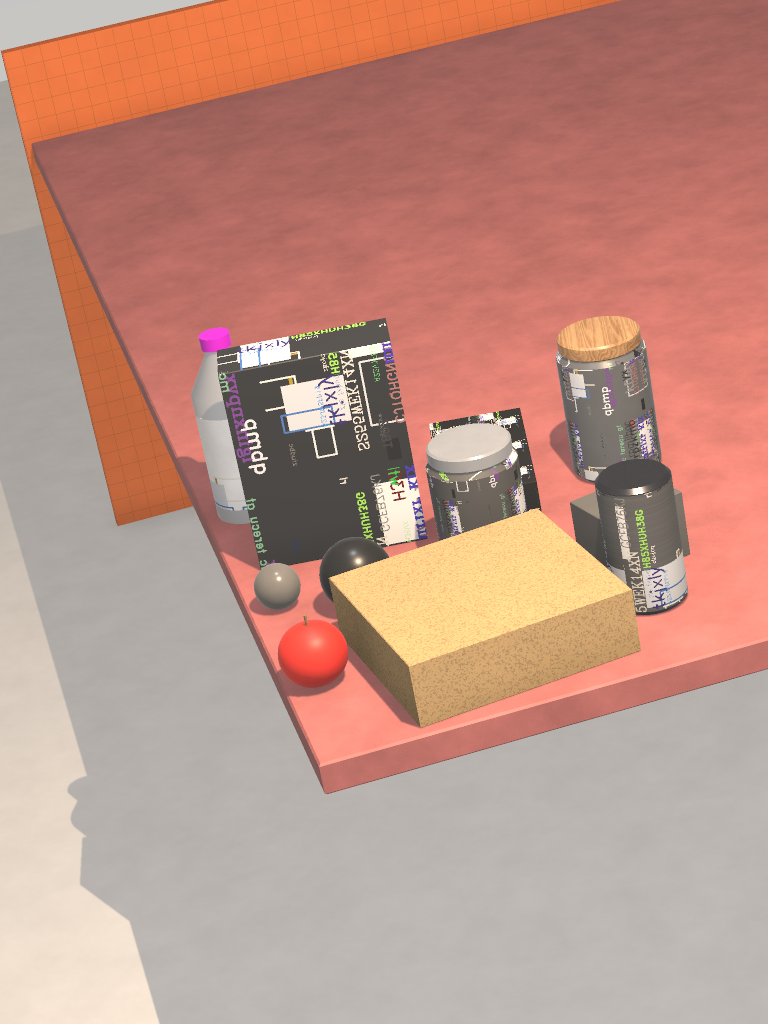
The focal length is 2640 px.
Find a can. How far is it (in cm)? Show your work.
Position in the image: (642, 533)
Edges: (630, 460), (653, 613)
Span in the image = √((653 - 630)² + (613 - 460)²) = 155 px
Physical span ≈ 13.3 cm
Distance = focal length × physical span / span in the image = 2640 × 13.3 / 155 = 226.5 cm
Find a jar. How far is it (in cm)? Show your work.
Position in the image: (473, 478)
Edges: (429, 486), (519, 470)
Span in the image = √((519 - 429)² + (486 - 470)²) = 91 px
Physical span ≈ 8.2 cm
Distance = focal length × physical span / span in the image = 2640 × 8.2 / 91 = 237.9 cm
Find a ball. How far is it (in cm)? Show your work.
Position in the image: (277, 586)
Edges: (254, 586), (300, 586)
Span in the image = 300 - 254 = 46 px
Physical span ≈ 4.2 cm
Distance = focal length × physical span / span in the image = 2640 × 4.2 / 46 = 241.0 cm
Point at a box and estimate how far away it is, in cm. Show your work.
Position in the image: (484, 616)
Edges: (360, 657), (612, 573)
Span in the image = √((612 - 360)² + (657 - 573)²) = 266 px
Physical span ≈ 23.1 cm
Distance = focal length × physical span / span in the image = 2640 × 23.1 / 266 = 229.3 cm
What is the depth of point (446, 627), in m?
2.192
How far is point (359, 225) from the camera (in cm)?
331.5
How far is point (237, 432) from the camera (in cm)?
242.3
